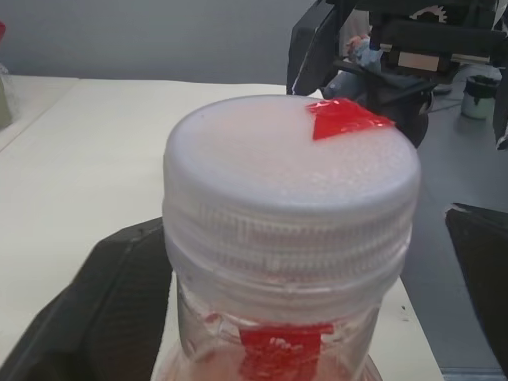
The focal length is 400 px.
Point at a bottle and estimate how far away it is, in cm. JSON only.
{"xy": [291, 192], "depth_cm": 5.7}
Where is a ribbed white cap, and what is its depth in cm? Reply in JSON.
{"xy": [287, 226], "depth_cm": 5.6}
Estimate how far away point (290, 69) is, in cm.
16.1
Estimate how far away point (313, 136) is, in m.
0.069
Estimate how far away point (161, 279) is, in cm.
8.1
